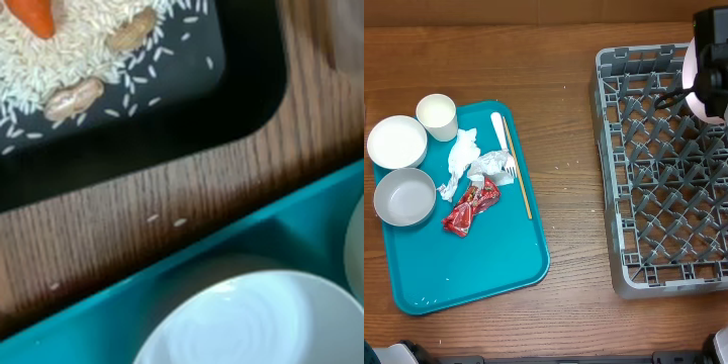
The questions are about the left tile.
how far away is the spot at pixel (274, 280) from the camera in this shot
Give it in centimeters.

That's 31.1 cm.

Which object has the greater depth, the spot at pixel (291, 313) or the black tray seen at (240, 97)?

The spot at pixel (291, 313) is the more distant one.

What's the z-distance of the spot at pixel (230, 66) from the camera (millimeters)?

Roughly 271 mm from the viewpoint.

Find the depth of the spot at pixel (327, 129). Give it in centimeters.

It's 30.4 cm away.

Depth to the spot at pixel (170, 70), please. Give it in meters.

I'd estimate 0.267 m.

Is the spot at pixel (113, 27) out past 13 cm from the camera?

yes

